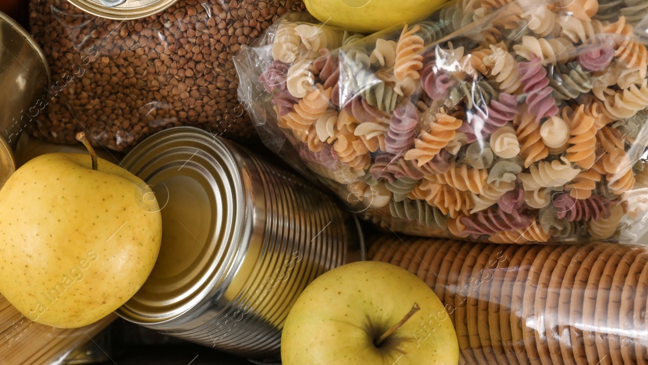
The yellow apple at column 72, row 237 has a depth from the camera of 287 mm.
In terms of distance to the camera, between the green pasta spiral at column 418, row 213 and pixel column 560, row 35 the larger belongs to the green pasta spiral at column 418, row 213.
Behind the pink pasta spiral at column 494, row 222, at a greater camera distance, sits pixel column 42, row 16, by 53 mm.
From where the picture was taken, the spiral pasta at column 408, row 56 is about 277 mm away.
